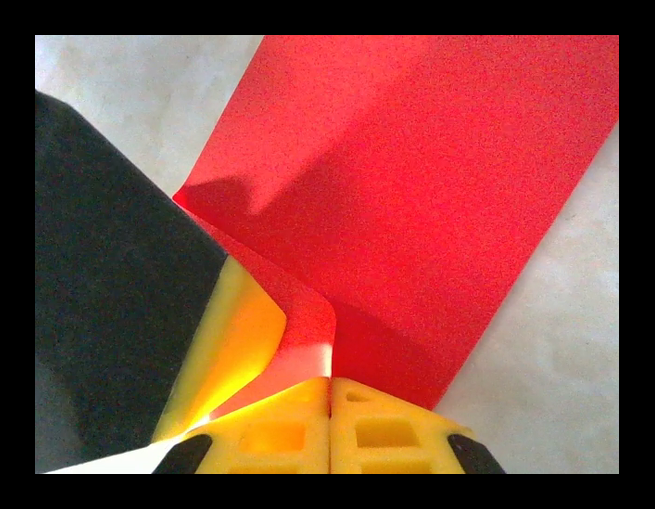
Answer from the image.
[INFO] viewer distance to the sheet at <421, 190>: 4 in
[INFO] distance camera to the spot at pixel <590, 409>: 3 in
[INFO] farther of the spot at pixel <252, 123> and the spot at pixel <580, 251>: the spot at pixel <252, 123>
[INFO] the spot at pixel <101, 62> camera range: 5 in
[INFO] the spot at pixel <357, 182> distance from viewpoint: 4 in
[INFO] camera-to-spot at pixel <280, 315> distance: 4 in
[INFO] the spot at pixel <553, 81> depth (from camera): 3 in
